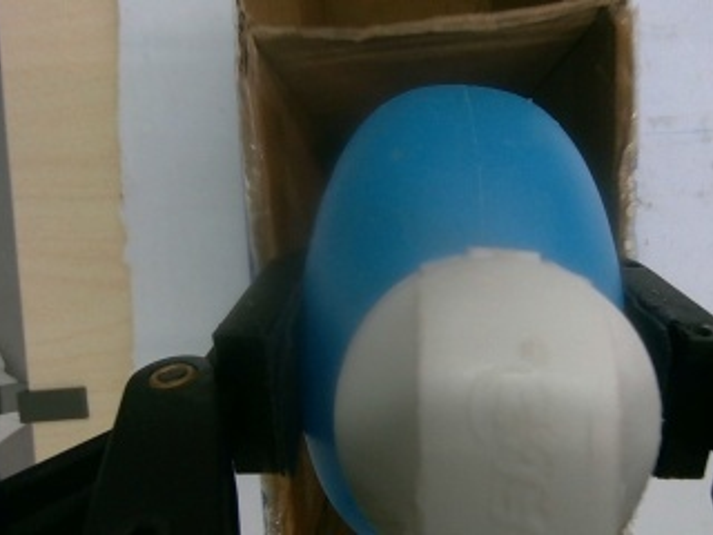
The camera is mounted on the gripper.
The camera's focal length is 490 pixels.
Let me know the depth of the box seen at (275, 168). Use centimetres. Round it. Reply in plain English.
The box seen at (275, 168) is at a depth of 14 cm.
Let me know the depth of the spot at pixel (618, 103). Use centimetres. Round it. Reply in plain English.
The spot at pixel (618, 103) is at a depth of 12 cm.
Let me know the depth of the spot at pixel (388, 52). Use centimetres. Round it. Reply in plain English.
The spot at pixel (388, 52) is at a depth of 14 cm.
Let me know the depth of the spot at pixel (466, 34). Use centimetres. Round it. Reply in plain English.
The spot at pixel (466, 34) is at a depth of 13 cm.
